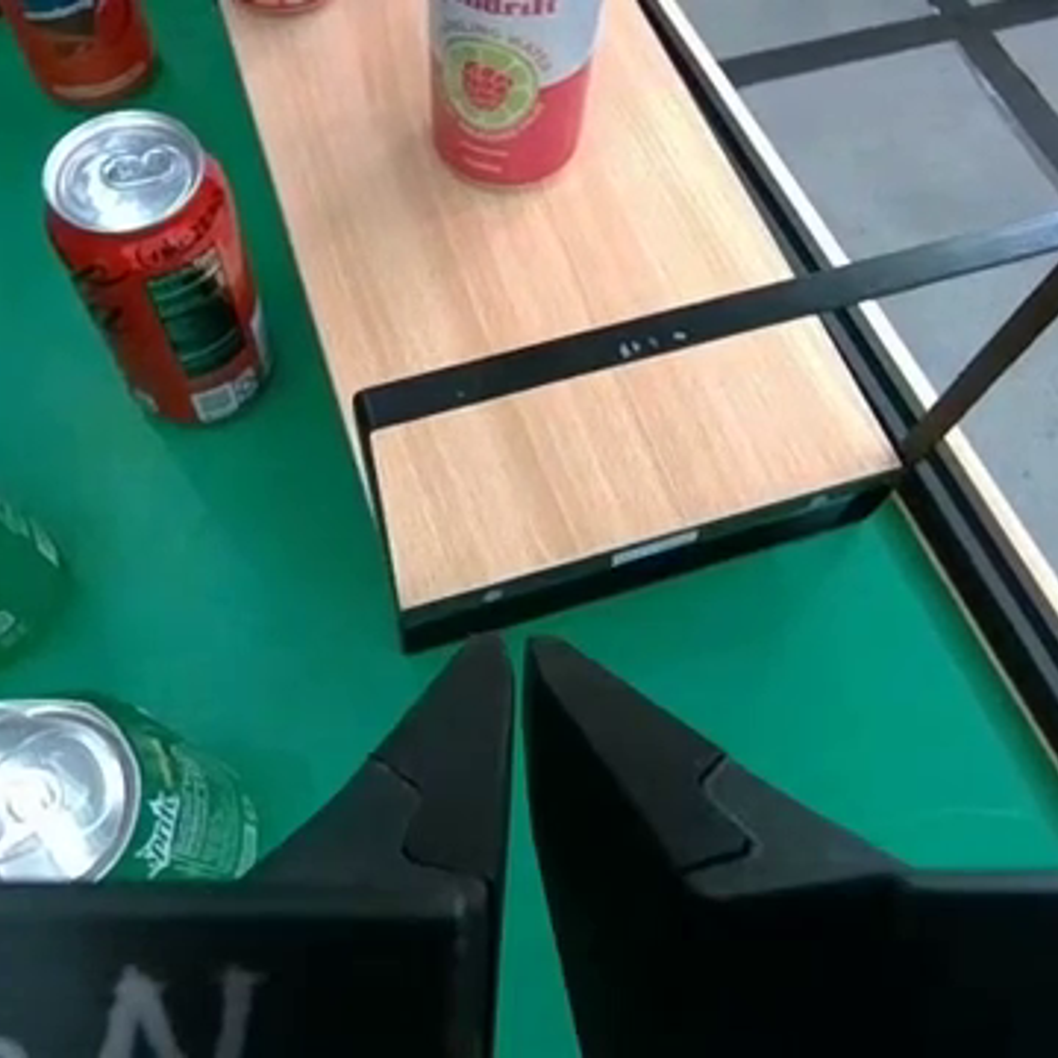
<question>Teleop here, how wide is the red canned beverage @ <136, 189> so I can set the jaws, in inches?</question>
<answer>2.3 inches</answer>
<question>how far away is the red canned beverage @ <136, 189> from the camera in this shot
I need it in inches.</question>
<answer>12.6 inches</answer>
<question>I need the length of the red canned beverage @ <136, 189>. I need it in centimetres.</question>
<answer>12.1 centimetres</answer>
